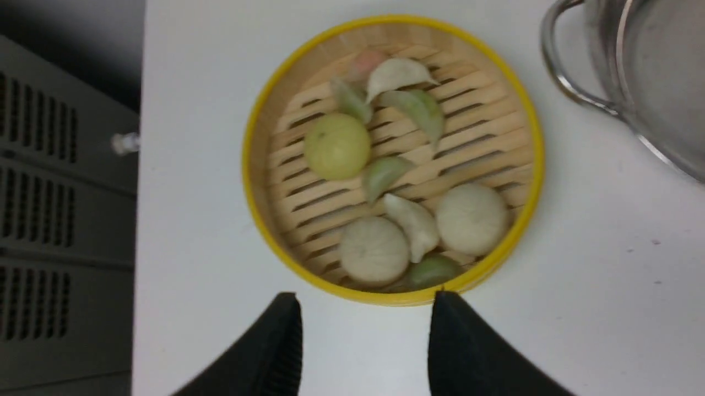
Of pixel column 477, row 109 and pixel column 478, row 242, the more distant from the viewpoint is pixel column 477, row 109.
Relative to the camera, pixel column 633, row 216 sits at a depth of 37.2cm.
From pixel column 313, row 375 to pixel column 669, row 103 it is 35.1cm.
